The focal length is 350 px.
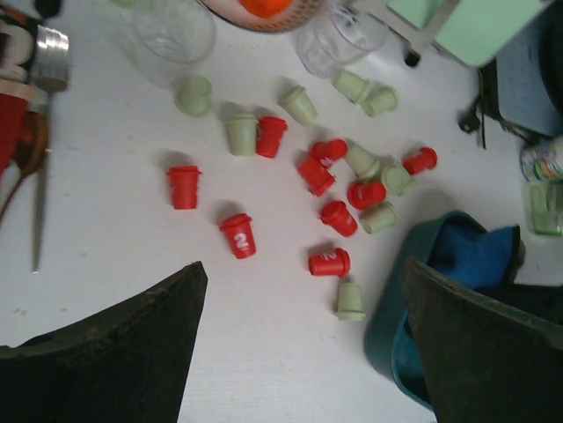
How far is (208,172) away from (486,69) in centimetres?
52.0

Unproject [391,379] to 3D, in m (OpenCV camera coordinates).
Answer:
(0.128, 0.195, 0.403)

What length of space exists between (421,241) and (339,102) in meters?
0.216

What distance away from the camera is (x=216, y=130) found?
1.285ft

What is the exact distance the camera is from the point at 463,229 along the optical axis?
1.514ft

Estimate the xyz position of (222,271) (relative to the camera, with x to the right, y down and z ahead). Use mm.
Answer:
(-66, 64, 377)

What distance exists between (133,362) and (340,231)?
358 mm

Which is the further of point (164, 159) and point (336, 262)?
point (336, 262)

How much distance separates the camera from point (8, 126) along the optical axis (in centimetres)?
28.6

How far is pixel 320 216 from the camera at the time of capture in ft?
1.429

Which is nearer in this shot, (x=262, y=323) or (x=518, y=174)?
(x=262, y=323)

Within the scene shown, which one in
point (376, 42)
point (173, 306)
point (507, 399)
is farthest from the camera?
point (376, 42)

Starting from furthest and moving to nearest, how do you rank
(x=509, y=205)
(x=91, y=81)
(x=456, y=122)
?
(x=509, y=205) > (x=456, y=122) > (x=91, y=81)

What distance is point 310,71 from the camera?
1.489ft

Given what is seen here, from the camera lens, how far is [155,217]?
35.4 centimetres

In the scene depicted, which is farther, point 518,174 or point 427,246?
point 518,174

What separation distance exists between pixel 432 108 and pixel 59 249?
1.782 ft

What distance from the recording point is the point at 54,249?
1.030 feet

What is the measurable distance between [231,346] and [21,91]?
0.311 metres

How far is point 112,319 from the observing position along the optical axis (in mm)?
87

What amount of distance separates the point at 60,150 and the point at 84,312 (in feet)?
0.506

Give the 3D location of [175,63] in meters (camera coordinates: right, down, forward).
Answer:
(-0.095, -0.133, 0.305)

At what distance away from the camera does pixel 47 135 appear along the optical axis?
307 millimetres
